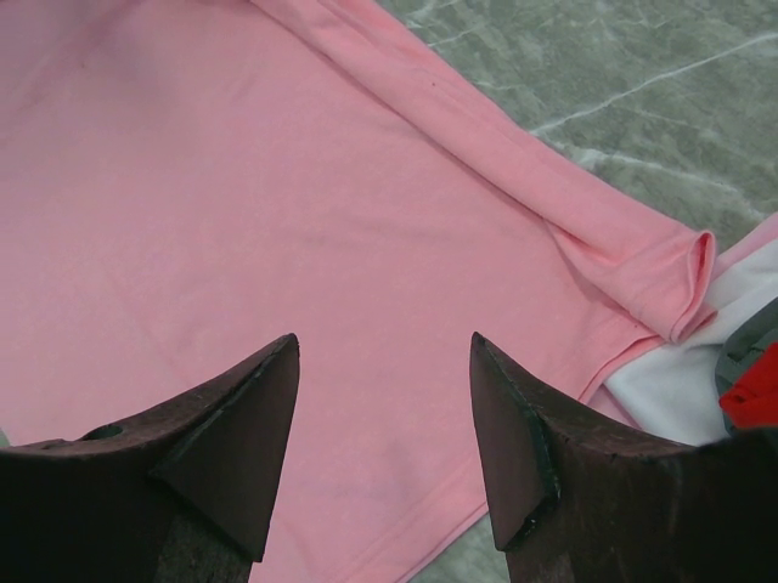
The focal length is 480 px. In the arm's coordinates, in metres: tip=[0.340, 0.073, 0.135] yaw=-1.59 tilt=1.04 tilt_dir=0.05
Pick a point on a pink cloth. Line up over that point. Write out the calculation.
Pink cloth: at (234, 175)
Where the gripper would land: (421, 357)
Gap right in the picture ~ -0.118 m
Gap up in the picture ~ 0.115 m
Picture right, in the arm's axes = (cos(yaw), sin(yaw)) = (cos(-1.59), sin(-1.59)) = (-0.019, -1.000)
Picture up, in the arm's axes = (-sin(yaw), cos(yaw)) = (1.000, -0.019)
Move = gap right * picture right + gap up * picture up = -0.118 * (-0.019, -1.000) + 0.115 * (1.000, -0.019) = (0.117, 0.116) m
New position = tip + move = (0.340, 0.073) + (0.117, 0.116) = (0.457, 0.189) m
Length of the move = sqrt(0.117**2 + 0.116**2) = 0.165 m
Lined up before the move (within 0.02 m)? 0.165 >= 0.02, so no
